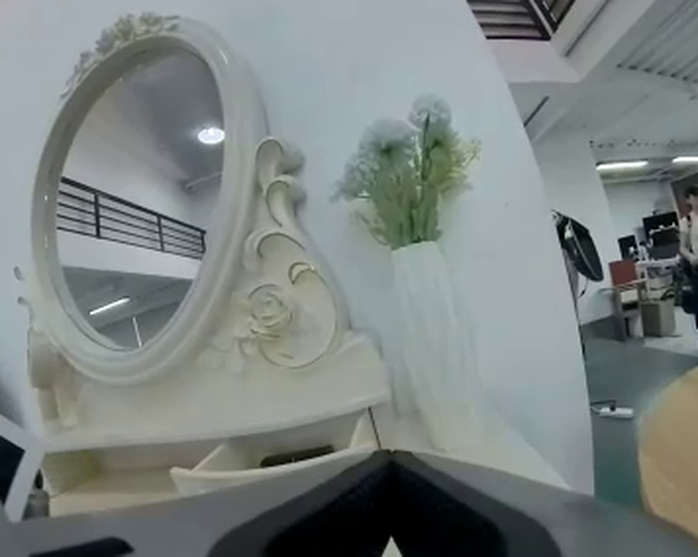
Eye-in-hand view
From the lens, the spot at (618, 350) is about 2.39 meters away.
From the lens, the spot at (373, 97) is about 0.44 meters away.
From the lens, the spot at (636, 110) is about 2.40 meters away.
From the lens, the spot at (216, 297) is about 0.39 meters away.
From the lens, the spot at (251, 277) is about 0.40 meters away.
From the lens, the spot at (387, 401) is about 0.25 meters away.
